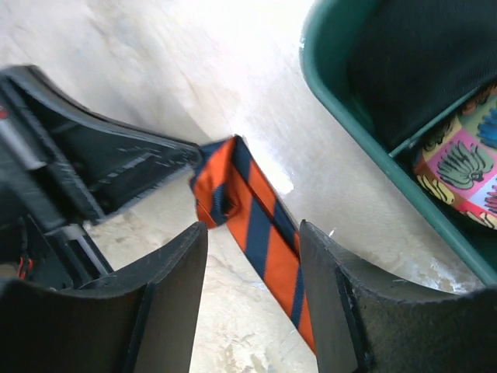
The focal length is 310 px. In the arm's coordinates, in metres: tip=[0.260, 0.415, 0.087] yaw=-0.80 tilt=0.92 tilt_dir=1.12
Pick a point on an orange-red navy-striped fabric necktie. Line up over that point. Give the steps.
Orange-red navy-striped fabric necktie: at (235, 196)
Spot straight below the gripper: (296, 213)
Offset right in the image: about -0.046 m
Offset up in the image: about 0.011 m
Image right, in the arm's axes = (cos(yaw), sin(yaw)) = (cos(-0.80), sin(-0.80)) = (0.697, -0.717)
Image up, in the arm's axes = (-sin(yaw), cos(yaw)) = (0.717, 0.697)
Move = offset right * image right + offset up * image up = -0.046 * (0.697, -0.717) + 0.011 * (0.717, 0.697) = (-0.024, 0.041) m
Target = tip + move = (0.260, 0.415) + (-0.024, 0.041) = (0.236, 0.456) m
Length of the move = sqrt((-0.024)^2 + 0.041^2) = 0.048 m
Lined up already (within 0.02 m)? 0.048 >= 0.02, so no
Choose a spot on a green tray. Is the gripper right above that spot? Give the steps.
Green tray: at (334, 23)
Spot straight below the gripper: (296, 213)
Offset right in the image: about 0.040 m
Offset up in the image: about 0.090 m
Image right, in the arm's axes = (cos(yaw), sin(yaw)) = (cos(-0.80), sin(-0.80)) = (0.697, -0.717)
Image up, in the arm's axes = (-sin(yaw), cos(yaw)) = (0.717, 0.697)
Move = offset right * image right + offset up * image up = 0.040 * (0.697, -0.717) + 0.090 * (0.717, 0.697) = (0.092, 0.034) m
Target = tip + move = (0.260, 0.415) + (0.092, 0.034) = (0.352, 0.449) m
Length of the move = sqrt(0.092^2 + 0.034^2) = 0.098 m
Lined up (within 0.02 m)? 0.098 >= 0.02, so no
